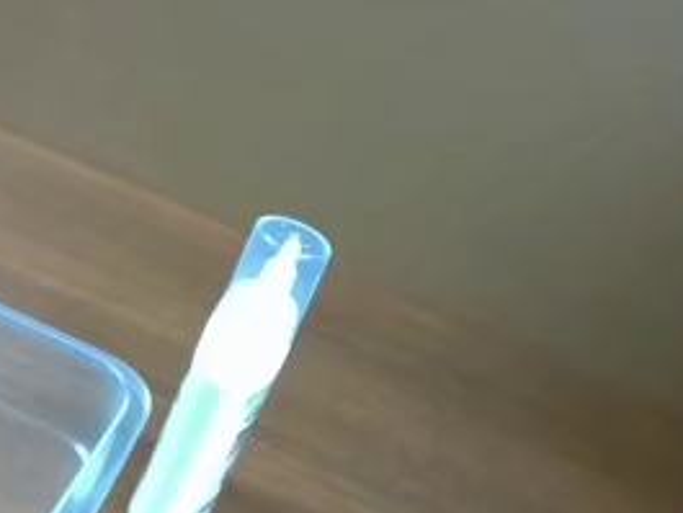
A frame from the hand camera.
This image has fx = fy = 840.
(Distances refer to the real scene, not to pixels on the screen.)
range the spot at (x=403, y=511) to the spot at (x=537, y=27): 32.8 centimetres.
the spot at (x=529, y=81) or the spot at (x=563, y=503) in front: The spot at (x=563, y=503).
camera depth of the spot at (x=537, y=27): 56.2 centimetres.
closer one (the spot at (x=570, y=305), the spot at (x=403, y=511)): The spot at (x=403, y=511).
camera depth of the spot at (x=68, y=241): 51.6 centimetres.
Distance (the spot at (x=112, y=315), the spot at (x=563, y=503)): 28.3 centimetres.
